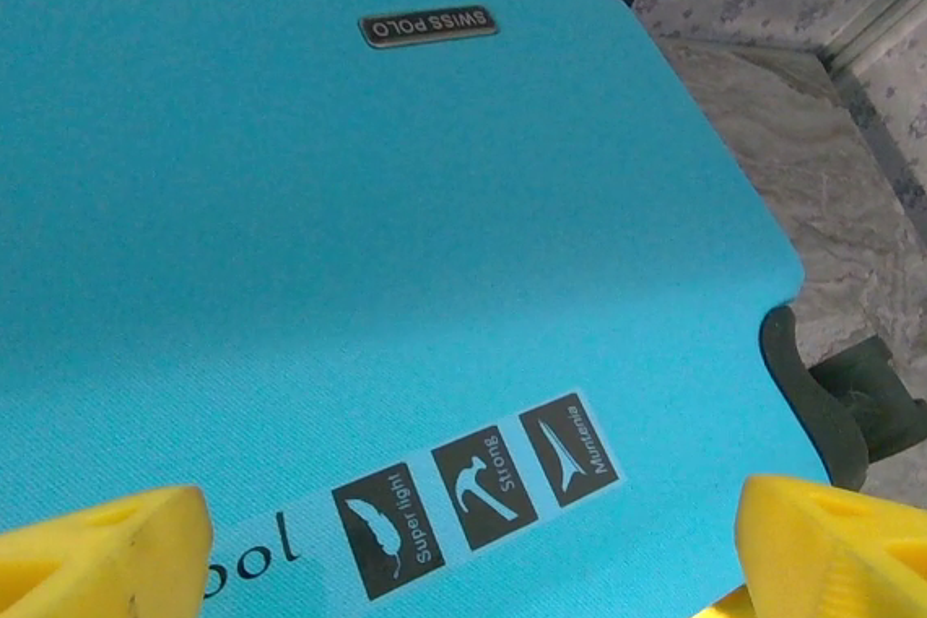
[INFO] distance from camera to the label sticker seen at (487, 490) (cm): 16.8
[INFO] the label sticker seen at (487, 490) measured width (cm): 2.0
